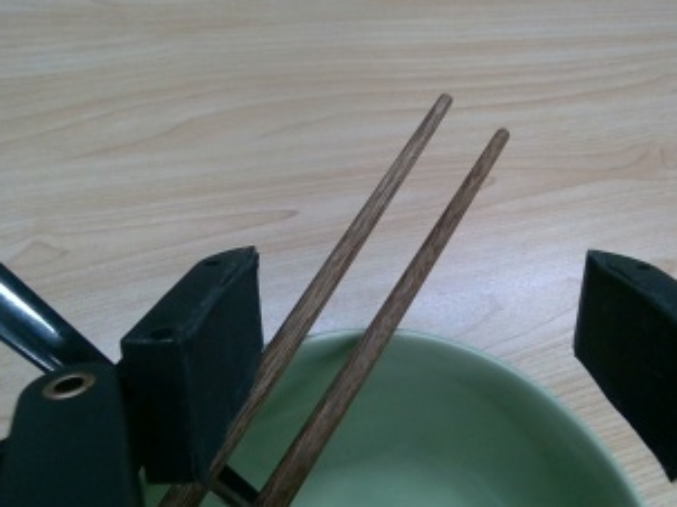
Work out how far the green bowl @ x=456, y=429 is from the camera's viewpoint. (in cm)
12.9

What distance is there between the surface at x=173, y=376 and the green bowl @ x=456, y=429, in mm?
88

